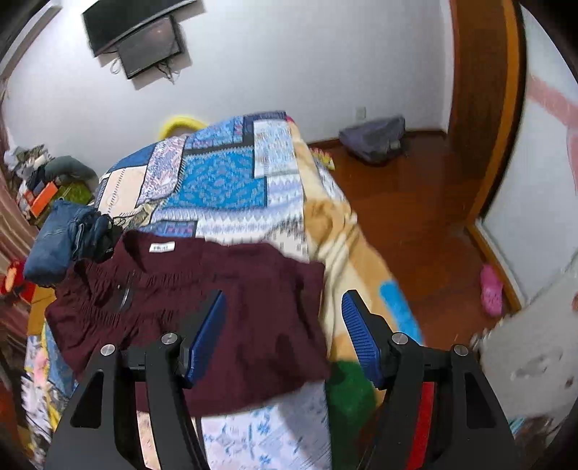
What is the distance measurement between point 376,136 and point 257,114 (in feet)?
2.851

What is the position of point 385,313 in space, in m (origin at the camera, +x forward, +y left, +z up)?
(0.246, -0.129, -0.092)

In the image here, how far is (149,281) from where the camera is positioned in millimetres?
332

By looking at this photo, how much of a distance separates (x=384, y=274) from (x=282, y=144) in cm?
49.5

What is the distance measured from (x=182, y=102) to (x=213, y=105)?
210 mm

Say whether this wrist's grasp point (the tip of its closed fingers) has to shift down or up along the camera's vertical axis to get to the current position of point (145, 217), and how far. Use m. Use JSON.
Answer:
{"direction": "up", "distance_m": 0.091}

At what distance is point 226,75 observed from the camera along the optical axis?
3.468 ft

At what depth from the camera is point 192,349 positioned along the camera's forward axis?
6.8 cm

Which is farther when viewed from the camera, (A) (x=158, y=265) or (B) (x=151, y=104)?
(B) (x=151, y=104)

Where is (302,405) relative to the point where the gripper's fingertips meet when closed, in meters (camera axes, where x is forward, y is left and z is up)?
(0.037, -0.019, -0.118)

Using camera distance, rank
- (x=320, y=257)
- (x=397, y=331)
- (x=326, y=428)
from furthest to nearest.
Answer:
(x=320, y=257)
(x=397, y=331)
(x=326, y=428)

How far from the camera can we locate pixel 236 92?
1165mm

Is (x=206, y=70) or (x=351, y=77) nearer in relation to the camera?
(x=206, y=70)

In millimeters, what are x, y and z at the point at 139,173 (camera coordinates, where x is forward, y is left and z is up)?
(642, 496, 232)

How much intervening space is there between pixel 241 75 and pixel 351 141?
0.810 metres

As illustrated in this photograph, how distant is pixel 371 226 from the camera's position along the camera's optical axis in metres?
1.020

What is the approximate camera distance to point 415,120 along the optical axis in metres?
1.418

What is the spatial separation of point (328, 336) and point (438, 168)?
1.555 meters

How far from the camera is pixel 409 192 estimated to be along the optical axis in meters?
1.116

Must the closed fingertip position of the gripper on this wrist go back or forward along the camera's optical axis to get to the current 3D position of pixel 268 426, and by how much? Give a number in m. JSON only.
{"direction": "forward", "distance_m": 0.026}

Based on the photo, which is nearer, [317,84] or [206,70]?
[206,70]

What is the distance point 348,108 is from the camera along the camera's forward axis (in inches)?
52.64

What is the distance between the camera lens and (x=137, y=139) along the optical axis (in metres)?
1.227

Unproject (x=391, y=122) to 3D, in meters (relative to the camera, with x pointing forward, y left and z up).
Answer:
(1.184, -0.715, 0.765)

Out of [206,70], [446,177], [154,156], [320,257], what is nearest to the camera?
[320,257]

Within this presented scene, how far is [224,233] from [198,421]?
0.332 metres

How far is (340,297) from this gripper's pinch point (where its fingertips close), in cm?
16.5
